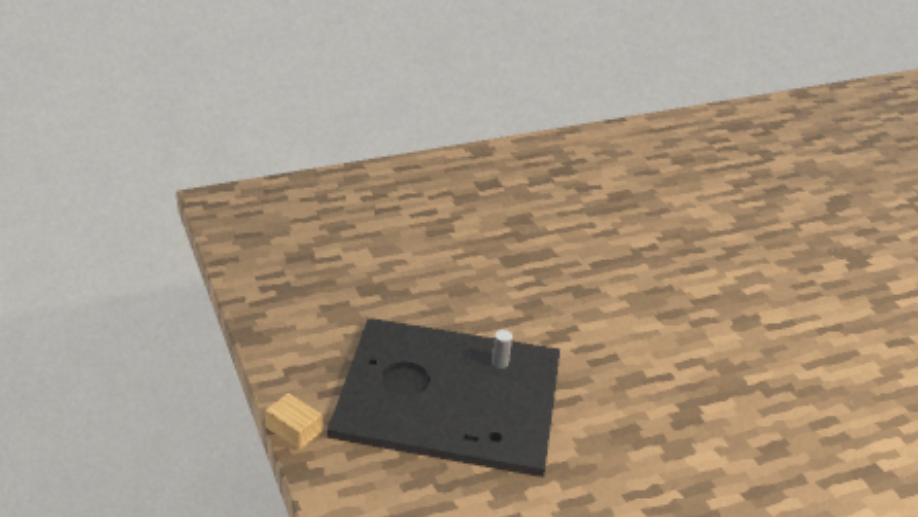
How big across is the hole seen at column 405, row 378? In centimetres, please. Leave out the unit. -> 4.3
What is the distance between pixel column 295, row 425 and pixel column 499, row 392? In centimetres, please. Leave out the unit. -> 17.9
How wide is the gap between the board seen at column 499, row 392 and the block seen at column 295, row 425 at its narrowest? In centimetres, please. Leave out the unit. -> 0.6
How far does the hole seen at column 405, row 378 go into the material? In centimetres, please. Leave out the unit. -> 0.8
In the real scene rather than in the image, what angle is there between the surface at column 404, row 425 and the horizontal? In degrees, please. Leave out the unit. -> 0
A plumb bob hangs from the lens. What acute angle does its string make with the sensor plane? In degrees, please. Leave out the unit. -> 36
